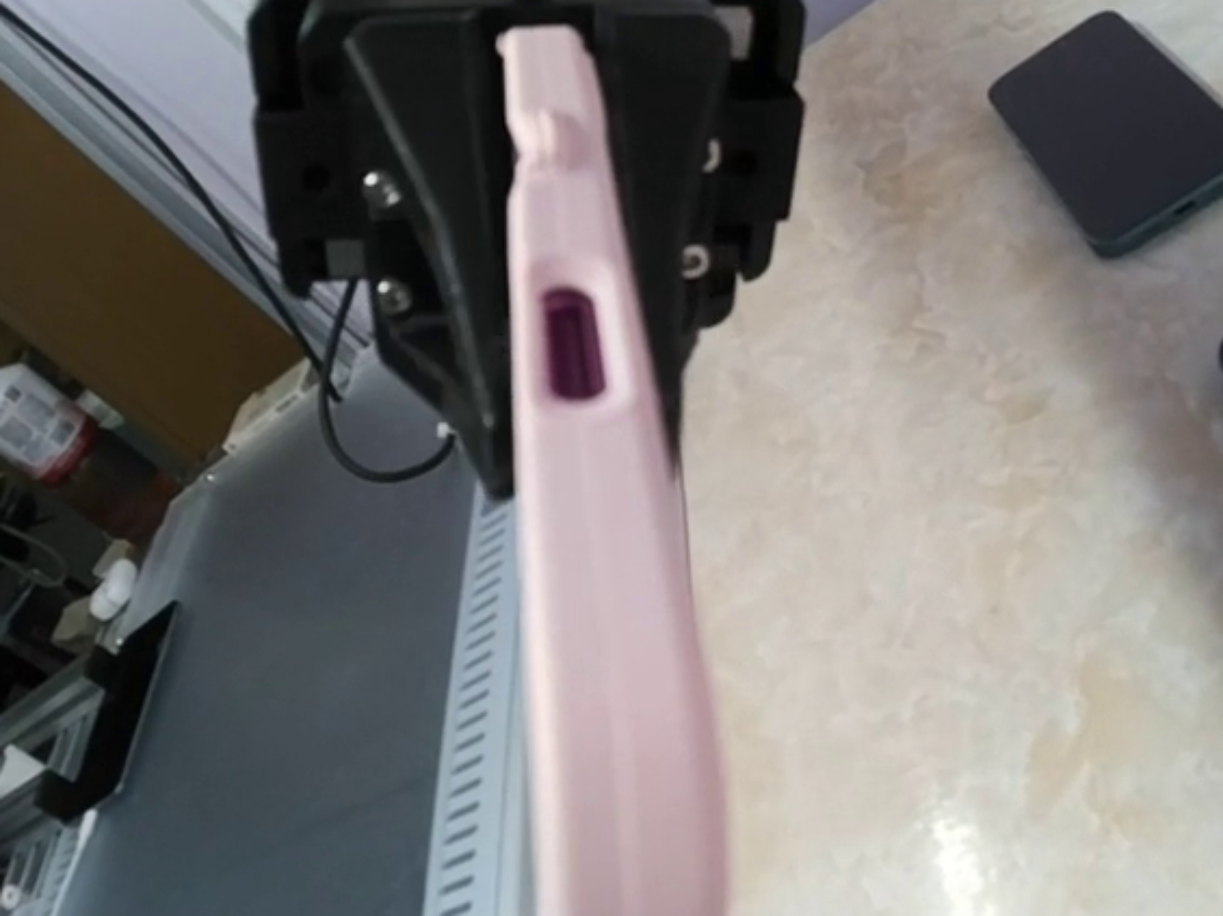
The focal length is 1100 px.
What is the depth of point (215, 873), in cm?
51.1
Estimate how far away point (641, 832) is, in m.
0.066
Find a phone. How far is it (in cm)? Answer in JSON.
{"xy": [1135, 146], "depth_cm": 39.4}
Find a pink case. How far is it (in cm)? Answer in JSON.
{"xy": [620, 709], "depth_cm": 7.0}
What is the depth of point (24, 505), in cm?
318.3
